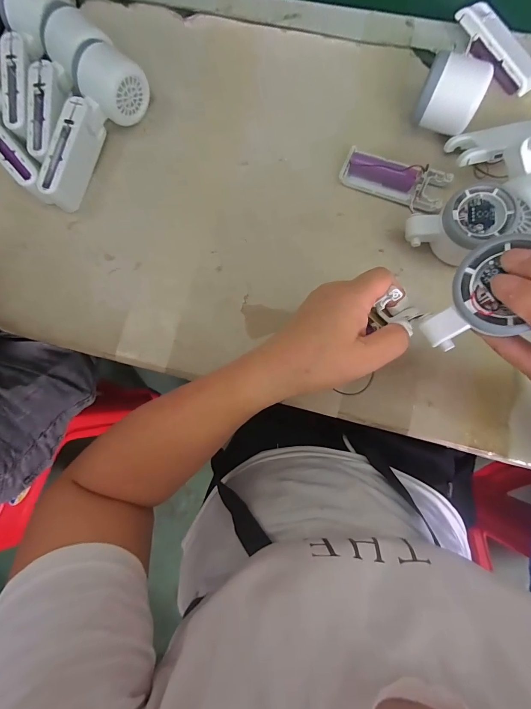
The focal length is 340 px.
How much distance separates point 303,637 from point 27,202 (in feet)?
1.544

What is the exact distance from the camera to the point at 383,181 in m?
0.343

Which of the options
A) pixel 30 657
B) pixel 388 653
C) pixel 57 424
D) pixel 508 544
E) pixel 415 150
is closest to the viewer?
pixel 30 657

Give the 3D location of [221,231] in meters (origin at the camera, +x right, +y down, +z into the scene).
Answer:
(-0.046, -0.129, 0.354)

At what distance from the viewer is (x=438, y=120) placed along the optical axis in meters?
0.327

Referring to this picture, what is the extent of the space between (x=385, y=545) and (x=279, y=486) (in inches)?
5.79

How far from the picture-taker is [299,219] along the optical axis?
356 millimetres

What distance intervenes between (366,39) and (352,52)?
0.024 metres

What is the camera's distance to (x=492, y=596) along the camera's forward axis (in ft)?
0.714

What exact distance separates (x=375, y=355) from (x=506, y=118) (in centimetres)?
34.2

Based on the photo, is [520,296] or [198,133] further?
[198,133]

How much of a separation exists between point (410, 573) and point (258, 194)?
0.362 m

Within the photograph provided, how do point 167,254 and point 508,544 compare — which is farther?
point 508,544

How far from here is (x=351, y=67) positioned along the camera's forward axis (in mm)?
366

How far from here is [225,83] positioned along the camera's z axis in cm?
36.9

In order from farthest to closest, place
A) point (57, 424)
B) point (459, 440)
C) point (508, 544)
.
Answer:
point (508, 544)
point (57, 424)
point (459, 440)

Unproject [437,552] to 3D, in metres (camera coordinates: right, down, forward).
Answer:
(0.123, 0.141, 0.241)

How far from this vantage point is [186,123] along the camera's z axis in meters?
0.369

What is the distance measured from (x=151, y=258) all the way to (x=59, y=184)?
0.113m

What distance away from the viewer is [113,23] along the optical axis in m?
0.382

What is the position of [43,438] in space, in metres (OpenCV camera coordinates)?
(-0.352, 0.134, 0.535)

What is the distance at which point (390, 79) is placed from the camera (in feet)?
1.190

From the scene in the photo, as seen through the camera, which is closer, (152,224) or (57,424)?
(152,224)
